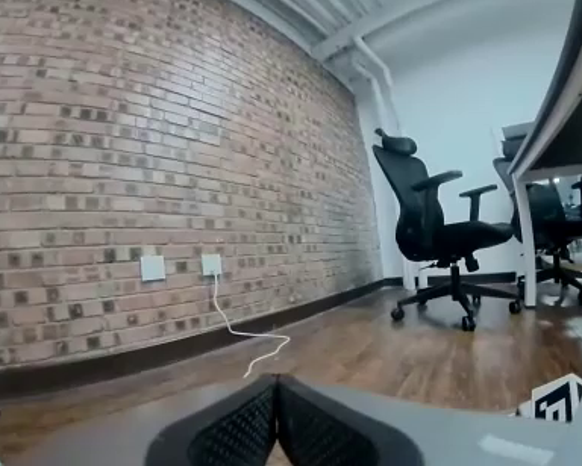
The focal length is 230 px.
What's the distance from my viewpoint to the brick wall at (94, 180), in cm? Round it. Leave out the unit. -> 66
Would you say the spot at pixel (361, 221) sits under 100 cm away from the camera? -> No.
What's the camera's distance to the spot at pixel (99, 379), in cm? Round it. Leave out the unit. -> 52
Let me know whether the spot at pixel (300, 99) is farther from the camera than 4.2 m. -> No.
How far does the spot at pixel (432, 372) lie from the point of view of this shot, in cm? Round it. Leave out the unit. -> 53
